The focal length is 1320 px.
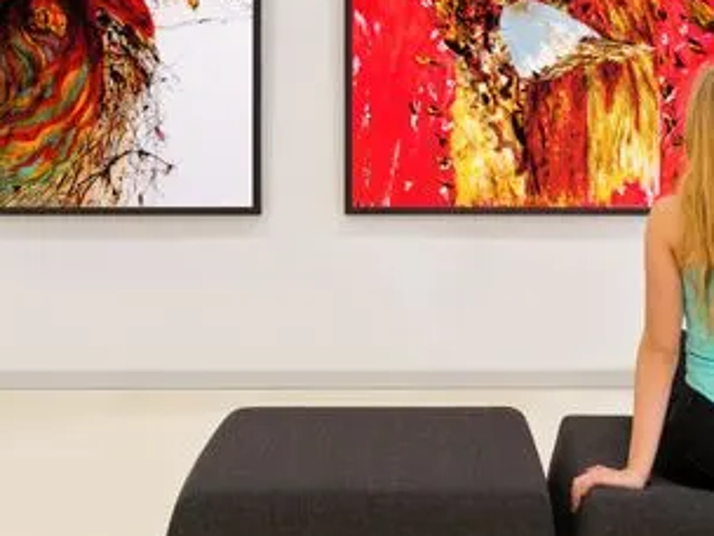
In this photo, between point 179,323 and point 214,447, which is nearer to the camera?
point 214,447

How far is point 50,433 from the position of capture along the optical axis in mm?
5552

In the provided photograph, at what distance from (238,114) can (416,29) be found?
0.95 metres

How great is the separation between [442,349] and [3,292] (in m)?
2.15

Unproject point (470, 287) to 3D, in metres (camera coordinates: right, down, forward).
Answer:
(0.55, 0.10, 6.36)

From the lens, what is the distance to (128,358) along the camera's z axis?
6415mm

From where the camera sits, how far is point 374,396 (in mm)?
6278

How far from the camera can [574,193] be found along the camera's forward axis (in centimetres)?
629

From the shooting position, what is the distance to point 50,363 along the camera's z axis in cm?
642

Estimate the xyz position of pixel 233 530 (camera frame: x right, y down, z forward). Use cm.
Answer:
(-26, 55, 280)

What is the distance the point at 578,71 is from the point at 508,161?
0.54 metres

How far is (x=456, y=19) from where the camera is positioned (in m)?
6.24

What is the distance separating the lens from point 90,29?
6.27 meters

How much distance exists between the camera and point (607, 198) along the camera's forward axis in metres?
6.29

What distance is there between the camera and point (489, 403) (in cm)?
619

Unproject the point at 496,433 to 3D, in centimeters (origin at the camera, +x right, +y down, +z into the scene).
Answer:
(36, 43, 339)

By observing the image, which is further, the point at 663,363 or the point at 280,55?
the point at 280,55

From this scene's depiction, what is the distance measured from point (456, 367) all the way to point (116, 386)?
5.44ft

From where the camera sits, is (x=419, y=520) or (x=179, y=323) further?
(x=179, y=323)

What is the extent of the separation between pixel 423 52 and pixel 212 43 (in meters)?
1.01

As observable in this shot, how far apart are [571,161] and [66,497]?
116 inches
